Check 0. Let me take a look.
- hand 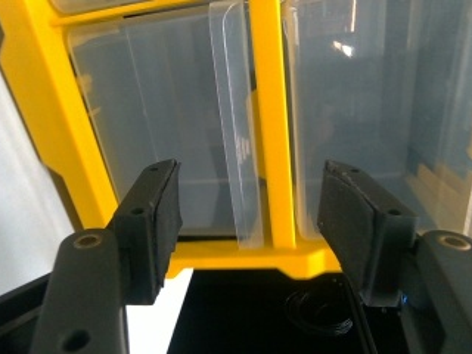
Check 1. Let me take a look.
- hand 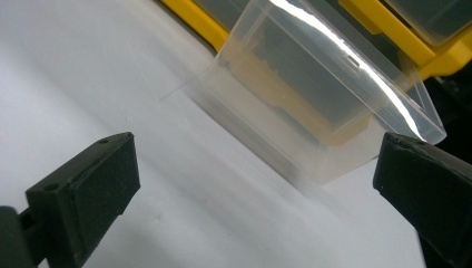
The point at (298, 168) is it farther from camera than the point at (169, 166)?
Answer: yes
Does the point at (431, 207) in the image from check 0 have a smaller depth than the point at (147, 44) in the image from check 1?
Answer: yes
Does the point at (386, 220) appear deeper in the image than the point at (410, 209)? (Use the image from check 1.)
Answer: yes
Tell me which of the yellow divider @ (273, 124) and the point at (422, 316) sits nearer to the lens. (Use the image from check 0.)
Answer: the point at (422, 316)
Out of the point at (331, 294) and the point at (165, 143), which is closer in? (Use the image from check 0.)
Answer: the point at (165, 143)
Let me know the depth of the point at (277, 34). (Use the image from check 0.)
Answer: 4.8in
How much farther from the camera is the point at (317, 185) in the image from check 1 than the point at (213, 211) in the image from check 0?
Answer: 1.9in
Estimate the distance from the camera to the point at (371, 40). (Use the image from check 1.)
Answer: 7.3in
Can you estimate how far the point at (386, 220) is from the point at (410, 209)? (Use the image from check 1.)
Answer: 8.2in
